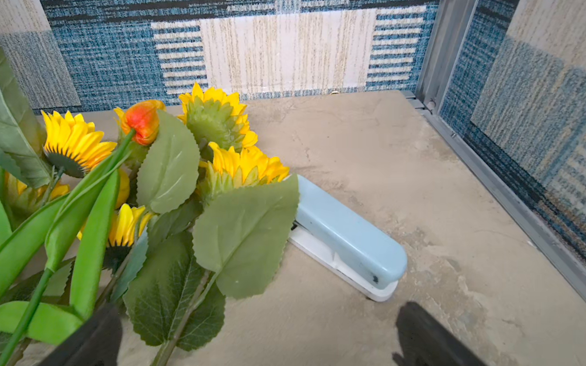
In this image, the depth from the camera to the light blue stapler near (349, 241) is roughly 22 centimetres.
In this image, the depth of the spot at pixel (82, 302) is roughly 17 centimetres.
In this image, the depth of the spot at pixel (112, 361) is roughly 9 centimetres.
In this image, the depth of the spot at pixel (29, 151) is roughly 23 centimetres.
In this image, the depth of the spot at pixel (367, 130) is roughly 39 centimetres.
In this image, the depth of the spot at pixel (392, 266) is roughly 21 centimetres.
